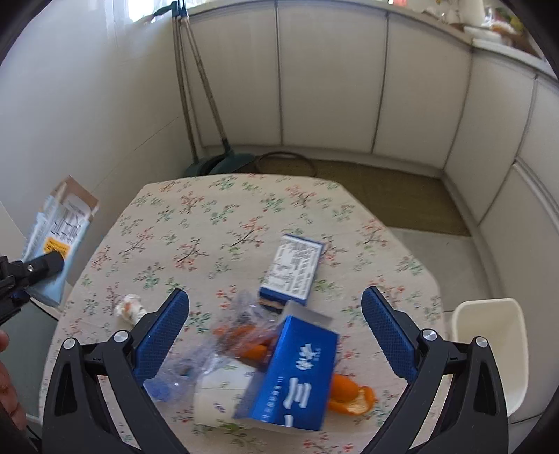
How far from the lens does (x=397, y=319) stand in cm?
7.4

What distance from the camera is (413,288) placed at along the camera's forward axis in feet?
0.828

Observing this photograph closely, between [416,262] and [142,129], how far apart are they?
0.807 m

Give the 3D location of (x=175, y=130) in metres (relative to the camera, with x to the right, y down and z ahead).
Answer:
(-0.392, -0.398, 0.721)

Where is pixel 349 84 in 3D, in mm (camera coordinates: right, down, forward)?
(280, -550, 638)

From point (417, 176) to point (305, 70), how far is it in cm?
70.7

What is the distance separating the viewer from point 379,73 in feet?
1.871

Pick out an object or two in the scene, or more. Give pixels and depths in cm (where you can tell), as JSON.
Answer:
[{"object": "light-blue milk carton", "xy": [58, 230]}, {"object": "white bin", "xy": [508, 349]}, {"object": "blue box", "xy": [297, 374], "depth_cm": 14.6}]

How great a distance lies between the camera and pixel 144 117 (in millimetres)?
543

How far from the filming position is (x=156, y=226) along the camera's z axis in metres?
0.347

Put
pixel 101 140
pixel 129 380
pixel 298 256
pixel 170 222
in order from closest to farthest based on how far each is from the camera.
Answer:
pixel 129 380 < pixel 298 256 < pixel 170 222 < pixel 101 140

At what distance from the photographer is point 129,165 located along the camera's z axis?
0.535m

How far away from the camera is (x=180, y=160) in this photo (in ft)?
2.585

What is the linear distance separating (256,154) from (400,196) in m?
0.667

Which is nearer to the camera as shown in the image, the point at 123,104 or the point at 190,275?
the point at 190,275

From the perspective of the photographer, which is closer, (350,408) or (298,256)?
(350,408)

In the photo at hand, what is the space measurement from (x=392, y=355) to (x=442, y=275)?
0.675m

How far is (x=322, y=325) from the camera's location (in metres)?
0.199
